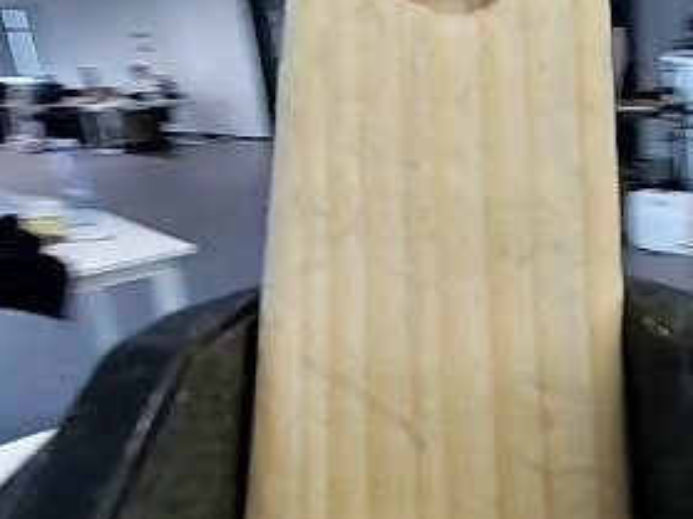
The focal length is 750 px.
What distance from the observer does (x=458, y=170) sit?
0.263 feet

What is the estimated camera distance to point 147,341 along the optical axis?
0.269ft

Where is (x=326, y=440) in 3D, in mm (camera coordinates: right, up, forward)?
(-2, -18, 78)

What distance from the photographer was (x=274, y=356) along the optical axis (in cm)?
8.2

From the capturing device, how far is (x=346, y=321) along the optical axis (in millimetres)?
80

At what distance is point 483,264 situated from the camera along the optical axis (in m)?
0.078

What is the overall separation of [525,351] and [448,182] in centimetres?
2.0

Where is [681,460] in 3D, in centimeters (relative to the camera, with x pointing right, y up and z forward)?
(3.1, -1.9, 6.7)

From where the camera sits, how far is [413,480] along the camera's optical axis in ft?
0.246

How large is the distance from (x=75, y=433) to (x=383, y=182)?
0.122 ft

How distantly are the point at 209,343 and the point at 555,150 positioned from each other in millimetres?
41

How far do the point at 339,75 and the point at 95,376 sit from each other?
3.9 cm

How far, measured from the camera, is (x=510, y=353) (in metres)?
0.076

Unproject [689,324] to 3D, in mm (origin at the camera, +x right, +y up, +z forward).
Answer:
(34, -7, 72)

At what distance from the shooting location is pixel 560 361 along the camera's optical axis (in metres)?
0.076

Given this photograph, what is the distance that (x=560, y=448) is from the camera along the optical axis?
7.5 centimetres

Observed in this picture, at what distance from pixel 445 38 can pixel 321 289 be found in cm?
3.1
